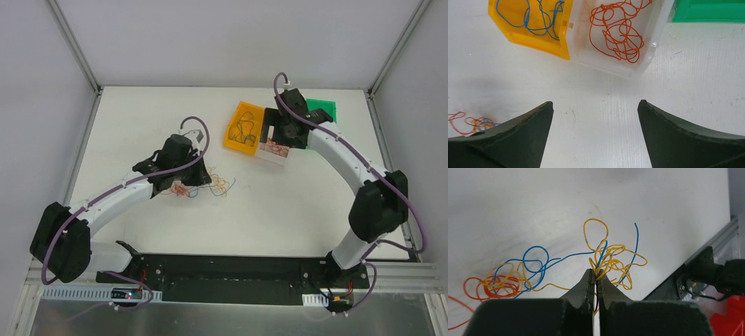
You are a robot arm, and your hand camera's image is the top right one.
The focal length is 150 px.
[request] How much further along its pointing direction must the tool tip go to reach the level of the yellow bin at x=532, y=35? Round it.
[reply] Approx. 6 inches.
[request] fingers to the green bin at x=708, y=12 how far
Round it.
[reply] Approx. 8 inches.
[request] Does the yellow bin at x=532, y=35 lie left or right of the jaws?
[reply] Left.
